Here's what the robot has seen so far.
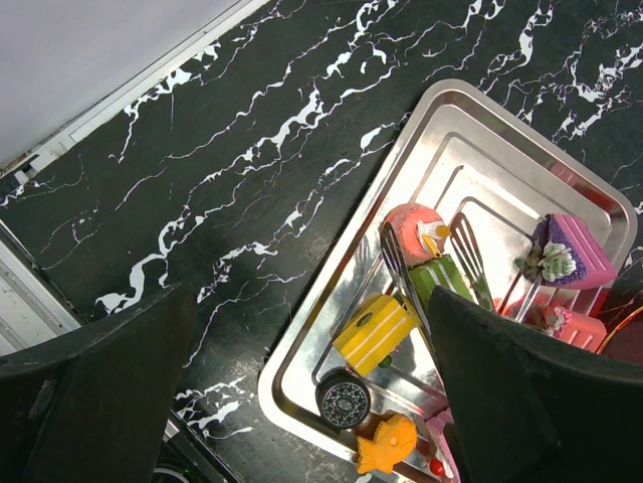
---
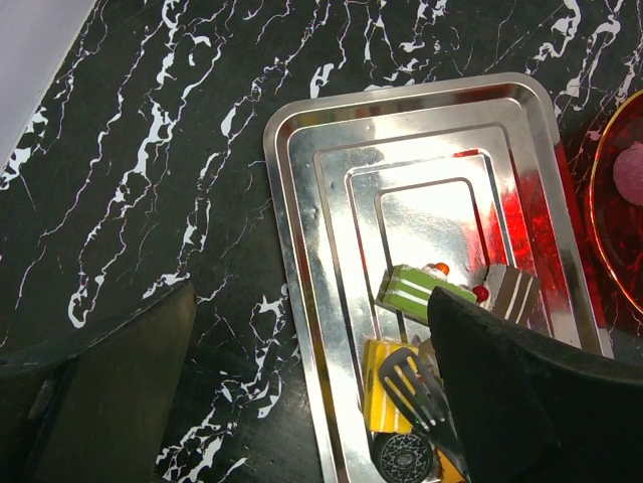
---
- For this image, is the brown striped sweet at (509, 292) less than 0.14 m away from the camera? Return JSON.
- {"result": false}
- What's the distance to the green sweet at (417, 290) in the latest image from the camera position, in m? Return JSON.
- {"result_m": 0.302}
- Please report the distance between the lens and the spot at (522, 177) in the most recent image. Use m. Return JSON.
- {"result_m": 0.348}
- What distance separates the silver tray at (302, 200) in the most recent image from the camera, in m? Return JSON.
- {"result_m": 0.331}
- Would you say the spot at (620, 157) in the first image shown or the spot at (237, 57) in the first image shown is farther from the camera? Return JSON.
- {"result": "spot at (620, 157) in the first image shown"}
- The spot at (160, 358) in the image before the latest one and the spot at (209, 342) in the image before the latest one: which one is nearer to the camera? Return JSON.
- {"result": "spot at (160, 358) in the image before the latest one"}
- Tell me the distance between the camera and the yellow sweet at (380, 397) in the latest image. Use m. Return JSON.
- {"result_m": 0.292}
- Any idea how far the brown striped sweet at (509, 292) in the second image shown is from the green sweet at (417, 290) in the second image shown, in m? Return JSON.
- {"result_m": 0.076}
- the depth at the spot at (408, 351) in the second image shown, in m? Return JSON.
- {"result_m": 0.292}
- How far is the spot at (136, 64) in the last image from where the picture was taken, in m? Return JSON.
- {"result_m": 0.334}
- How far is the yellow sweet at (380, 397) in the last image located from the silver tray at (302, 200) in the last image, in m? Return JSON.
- {"result_m": 0.167}
